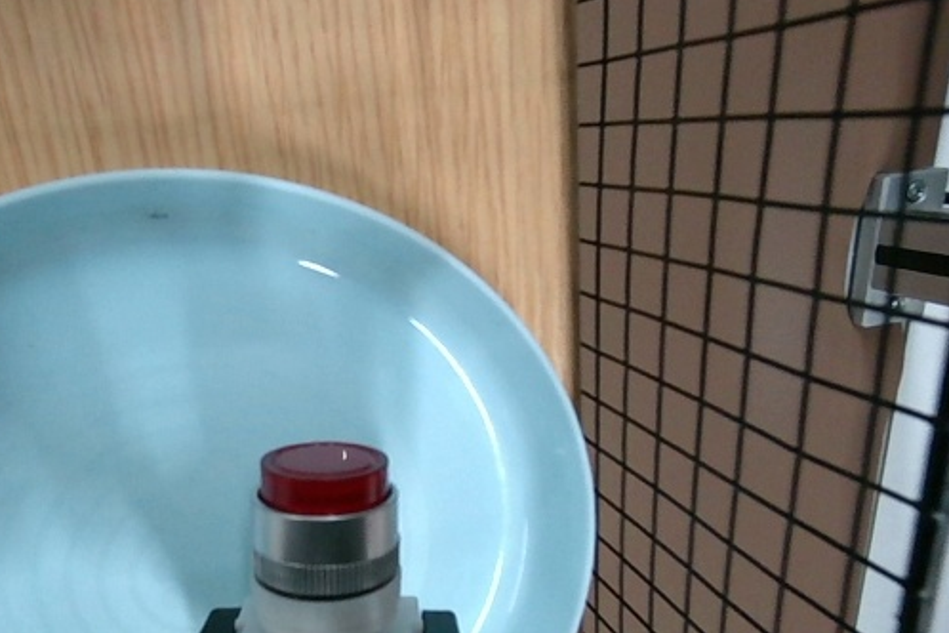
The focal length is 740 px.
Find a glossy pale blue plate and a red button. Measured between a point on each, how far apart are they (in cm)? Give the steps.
Glossy pale blue plate: at (21, 418), depth ≈ 15.5 cm
Red button: at (315, 477), depth ≈ 12.8 cm
Offset in the image plane ≈ 6.5 cm
Depth offset = 15.5 − 12.8 = 2.7 cm
Total distance = √(offset in the image plane² + depth offset²) = √(6.5² + 2.7²) = 7.0 cm
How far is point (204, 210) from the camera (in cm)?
14.0
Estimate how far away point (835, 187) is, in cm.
37.4
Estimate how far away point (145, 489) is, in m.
0.167
